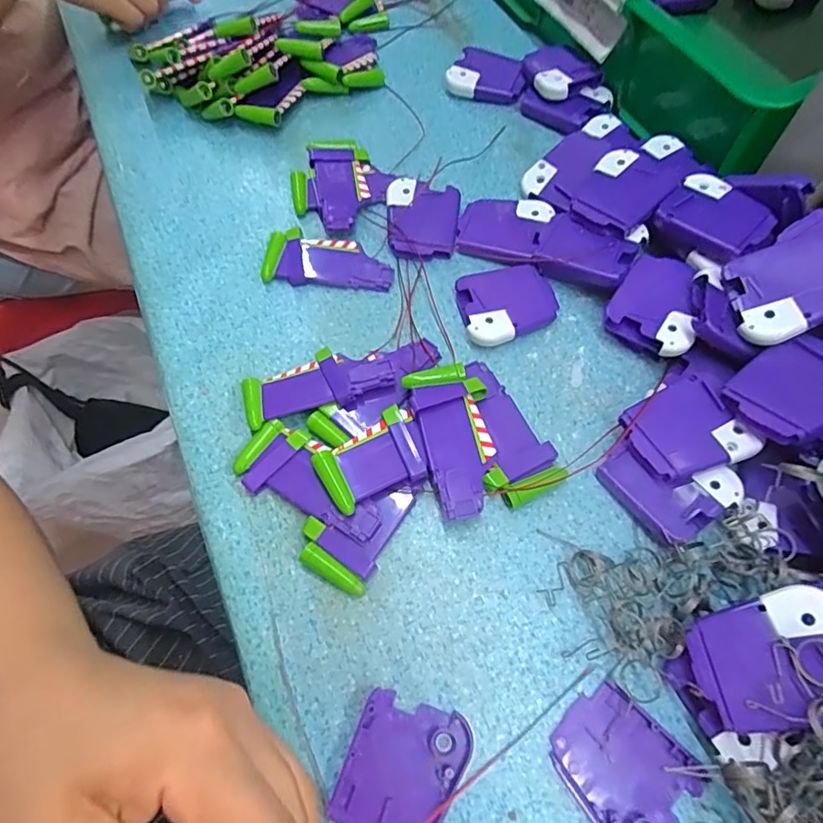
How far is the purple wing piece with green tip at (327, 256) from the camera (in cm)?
36.2
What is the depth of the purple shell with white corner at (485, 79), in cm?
43.7
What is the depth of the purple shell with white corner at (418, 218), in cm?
36.9
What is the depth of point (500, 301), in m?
0.33
